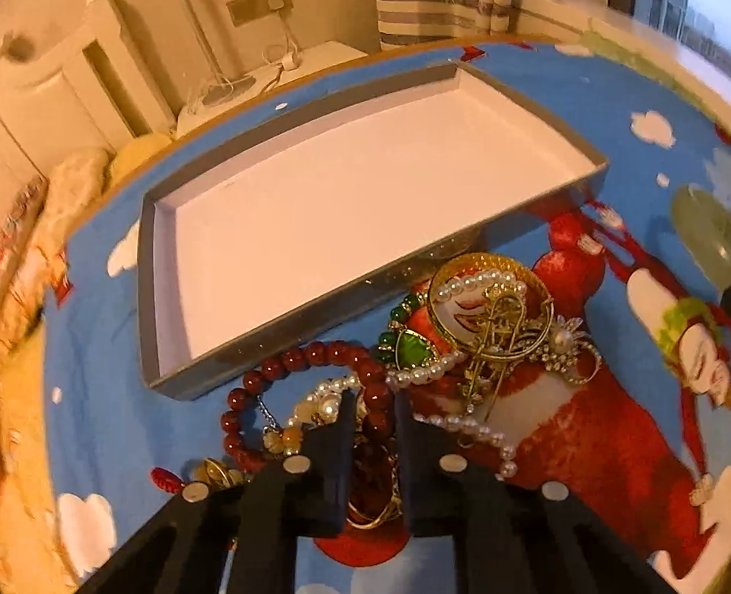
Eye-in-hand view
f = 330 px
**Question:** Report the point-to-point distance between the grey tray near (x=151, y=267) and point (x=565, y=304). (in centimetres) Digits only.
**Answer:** 24.5

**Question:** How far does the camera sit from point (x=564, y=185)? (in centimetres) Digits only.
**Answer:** 14.9

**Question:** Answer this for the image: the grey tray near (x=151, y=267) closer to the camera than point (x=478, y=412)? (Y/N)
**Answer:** N

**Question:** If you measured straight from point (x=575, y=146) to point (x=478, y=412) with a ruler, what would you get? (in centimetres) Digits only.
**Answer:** 18.6

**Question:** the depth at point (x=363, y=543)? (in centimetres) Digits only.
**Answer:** 11.4

